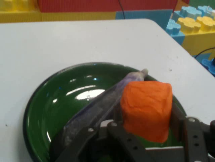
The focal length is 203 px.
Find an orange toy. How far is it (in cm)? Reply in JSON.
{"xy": [147, 109], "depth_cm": 16.3}
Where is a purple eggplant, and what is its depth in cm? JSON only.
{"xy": [97, 108], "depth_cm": 27.0}
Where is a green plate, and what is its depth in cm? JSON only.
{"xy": [37, 111], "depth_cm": 27.6}
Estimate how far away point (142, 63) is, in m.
0.438
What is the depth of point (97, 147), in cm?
13.8
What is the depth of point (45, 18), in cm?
76.9
